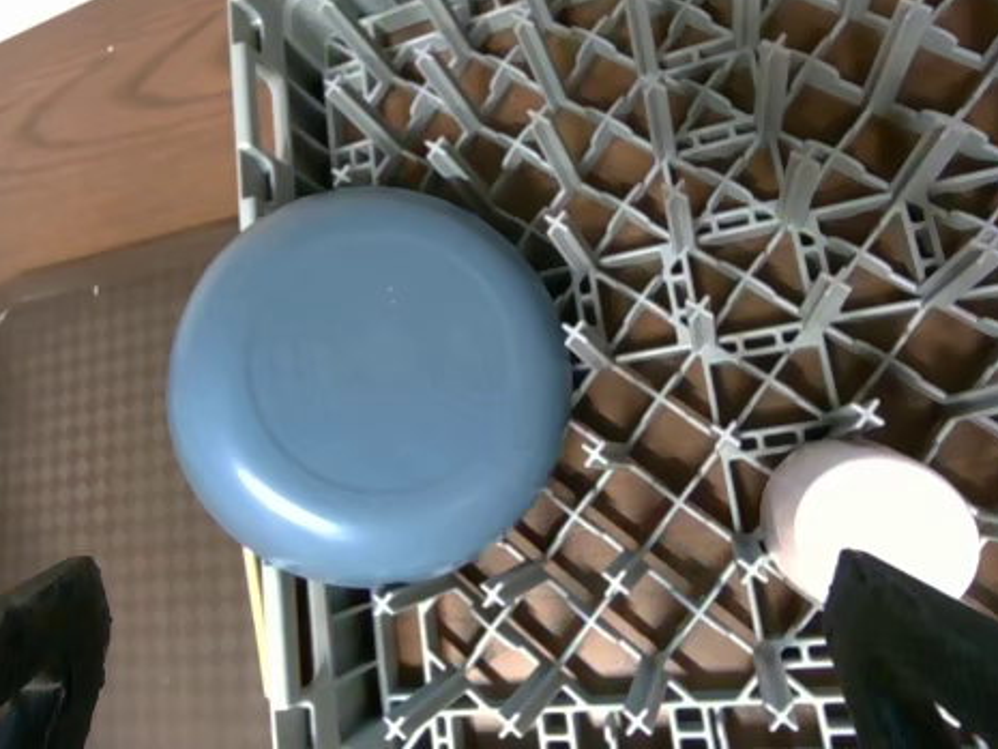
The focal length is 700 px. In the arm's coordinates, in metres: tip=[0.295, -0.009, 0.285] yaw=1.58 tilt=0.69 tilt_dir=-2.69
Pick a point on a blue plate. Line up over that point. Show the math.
Blue plate: pixel (372, 365)
Spot straight below the gripper: (661, 524)
Error right in the picture ≈ -0.109 m
Error up in the picture ≈ 0.071 m
Picture right, in the arm's axes = (cos(yaw), sin(yaw)) = (cos(1.58), sin(1.58)) = (-0.009, 1.000)
Picture up, in the arm's axes = (-sin(yaw), cos(yaw)) = (-1.000, -0.009)
Move = error right × picture right + error up × picture up = -0.109 × (-0.009, 1.000) + 0.071 × (-1.000, -0.009) = (-0.070, -0.110) m
New position = tip + move = (0.295, -0.009) + (-0.070, -0.110) = (0.225, -0.119) m
Distance to move = √((-0.070)² + (-0.110)²) = 0.130 m
Lined up already (within 0.02 m)? 0.130 ≥ 0.02, so no
